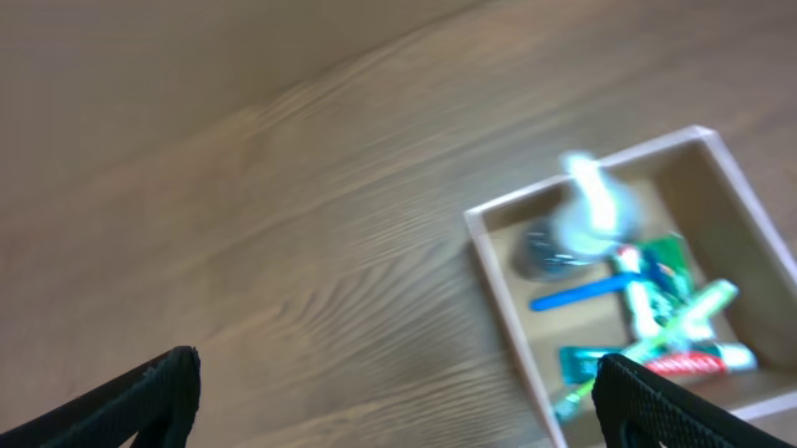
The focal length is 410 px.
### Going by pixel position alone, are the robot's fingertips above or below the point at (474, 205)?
In the picture, the robot's fingertips are below the point at (474, 205).

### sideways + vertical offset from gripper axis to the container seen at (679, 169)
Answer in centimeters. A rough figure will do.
Move 24cm right and 4cm down.

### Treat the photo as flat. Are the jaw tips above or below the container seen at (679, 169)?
The jaw tips appear below the container seen at (679, 169) in the photo.

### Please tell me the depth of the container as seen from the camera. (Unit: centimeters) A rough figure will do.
Estimated at 34cm.

